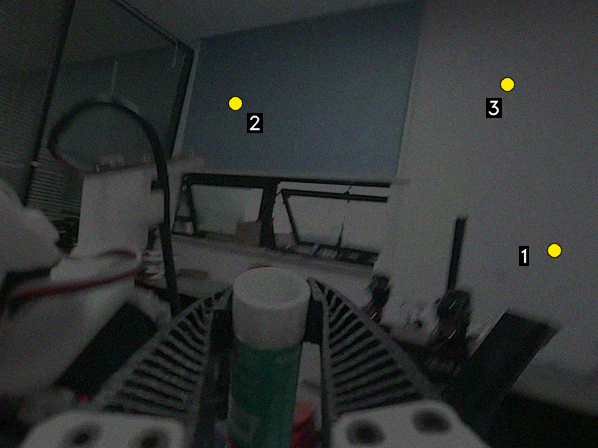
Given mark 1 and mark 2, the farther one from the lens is mark 2.
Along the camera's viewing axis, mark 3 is 1.71 m out.
